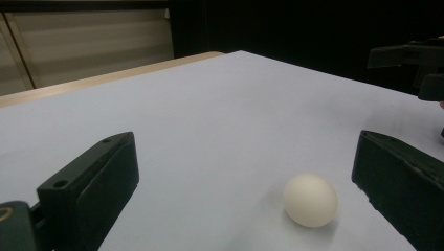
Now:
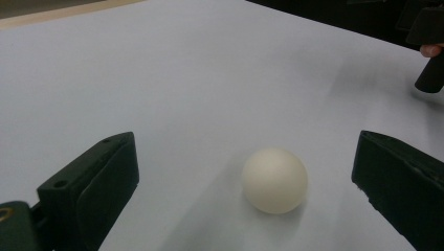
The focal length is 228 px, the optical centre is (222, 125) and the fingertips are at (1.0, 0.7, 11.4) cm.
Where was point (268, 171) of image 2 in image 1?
[306, 189]
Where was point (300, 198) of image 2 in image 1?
[331, 215]
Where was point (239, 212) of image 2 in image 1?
[280, 226]
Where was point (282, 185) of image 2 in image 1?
[317, 201]
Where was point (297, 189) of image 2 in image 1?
[330, 207]
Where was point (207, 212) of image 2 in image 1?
[254, 224]
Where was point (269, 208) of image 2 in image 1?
[306, 221]
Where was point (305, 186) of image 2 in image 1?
[335, 206]
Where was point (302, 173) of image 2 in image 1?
[333, 195]
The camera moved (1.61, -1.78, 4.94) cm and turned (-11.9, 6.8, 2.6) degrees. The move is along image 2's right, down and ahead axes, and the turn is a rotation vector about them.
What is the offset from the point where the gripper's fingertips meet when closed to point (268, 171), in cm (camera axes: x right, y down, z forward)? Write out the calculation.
Match in image 1: (306, 189)
Lens distortion: small
Corrected for the turn = (306, 189) rotated by (11.9, -6.8, -2.6) degrees = (276, 136)
Parallax in y = 136 - 171 = -35 px
Pixels from centre = 136 - 125 = 11 px
Depth = (focal length * move down - pixels from centre * move ahead) / parallax = (228 * (-1.78) - 11 * 4.94) / (-35) = (-405.84 - 54.34) / (-35) = -460.18 / (-35) = 13.1 cm
Right of the camera = (x - centre x) * depth / focal length = (268 - 222) * 13.1 / 228 = 2.6 cm
Down from the camera = (y - centre y) * depth / focal length = (171 - 125) * 13.1 / 228 = 2.6 cm
From the fingertips = (right, down, depth) - fingertips = (2.6, 2.6, 13.1) - (1.0, 0.7, 11.4) = (1.6, 1.9, 1.7) cm
If I closed now, would that point be between the fingertips? no
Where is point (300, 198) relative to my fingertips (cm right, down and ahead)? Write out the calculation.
Match in image 1: (331, 215)
Lens distortion: small
Corrected for the turn = (331, 215) rotated by (11.9, -6.8, -2.6) degrees = (297, 157)
Parallax in y = 157 - 198 = -41 px
Pixels from centre = 157 - 125 = 32 px
Depth = (focal length * move down - pixels from centre * move ahead) / parallax = (228 * (-1.78) - 32 * 4.94) / (-41) = (-405.84 - 158.08) / (-41) = -563.92 / (-41) = 13.8 cm
Right of the camera = (x - centre x) * depth / focal length = (300 - 222) * 13.8 / 228 = 4.7 cm
Down from the camera = (y - centre y) * depth / focal length = (198 - 125) * 13.8 / 228 = 4.4 cm
From the fingertips = (right, down, depth) - fingertips = (4.7, 4.4, 13.8) - (1.0, 0.7, 11.4) = (3.7, 3.7, 2.4) cm
If I closed now, would that point be between the fingertips? no
